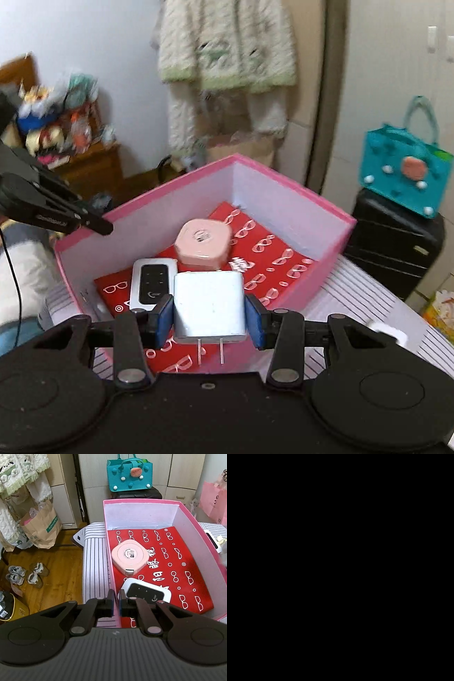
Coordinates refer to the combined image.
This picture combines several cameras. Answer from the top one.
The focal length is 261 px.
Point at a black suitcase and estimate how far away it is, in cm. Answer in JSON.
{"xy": [392, 240], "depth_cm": 68.7}
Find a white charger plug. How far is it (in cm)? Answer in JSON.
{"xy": [209, 304], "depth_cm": 12.8}
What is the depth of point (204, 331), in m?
0.120
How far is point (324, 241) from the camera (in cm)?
31.8
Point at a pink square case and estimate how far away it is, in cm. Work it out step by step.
Location: (202, 244)
Opposite edges: (174, 241), (230, 248)
Span in the image = sqrt((230 - 174)^2 + (248 - 241)^2) = 56 px
Physical span ≈ 7.6 cm
Depth = focal length * physical span / span in the image = 261 * 7.6 / 56 = 35.4 cm
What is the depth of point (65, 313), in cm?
32.4
